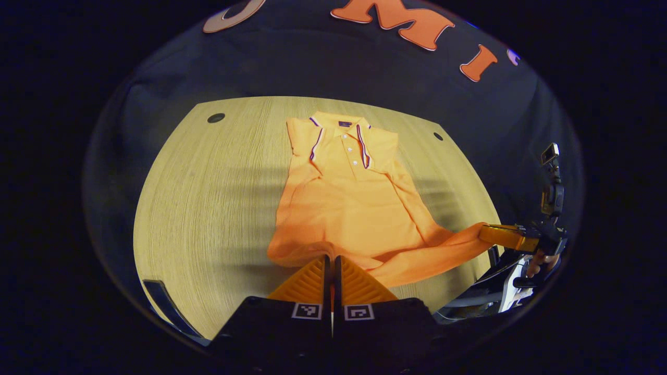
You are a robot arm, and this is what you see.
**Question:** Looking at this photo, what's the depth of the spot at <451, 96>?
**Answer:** 0.48 meters

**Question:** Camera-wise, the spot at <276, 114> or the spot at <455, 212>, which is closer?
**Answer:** the spot at <455, 212>

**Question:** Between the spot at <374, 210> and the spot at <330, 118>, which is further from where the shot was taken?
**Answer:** the spot at <330, 118>

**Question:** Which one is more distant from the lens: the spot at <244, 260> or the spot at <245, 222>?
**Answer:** the spot at <245, 222>

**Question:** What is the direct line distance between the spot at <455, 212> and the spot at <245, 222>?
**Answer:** 0.48 meters

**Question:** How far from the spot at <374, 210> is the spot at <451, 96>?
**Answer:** 0.71 meters

